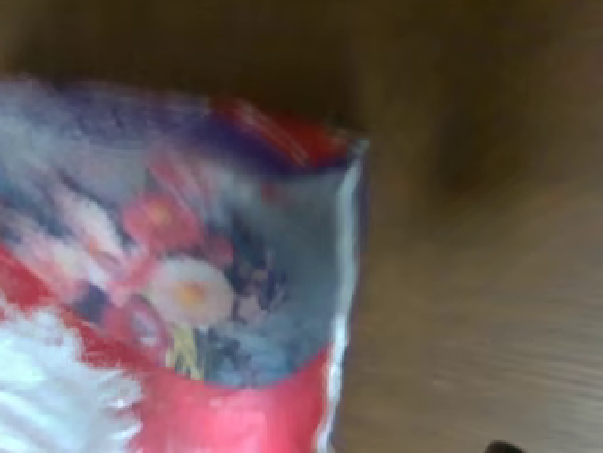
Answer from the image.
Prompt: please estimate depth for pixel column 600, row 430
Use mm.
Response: 143 millimeters

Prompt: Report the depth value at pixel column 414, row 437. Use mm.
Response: 158 millimeters

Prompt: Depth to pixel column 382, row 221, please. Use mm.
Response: 146 millimeters

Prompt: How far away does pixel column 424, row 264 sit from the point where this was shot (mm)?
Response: 146 millimeters

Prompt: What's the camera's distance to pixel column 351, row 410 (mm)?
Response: 162 millimeters

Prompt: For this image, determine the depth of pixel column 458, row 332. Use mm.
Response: 147 millimeters

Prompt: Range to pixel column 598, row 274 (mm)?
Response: 135 millimeters

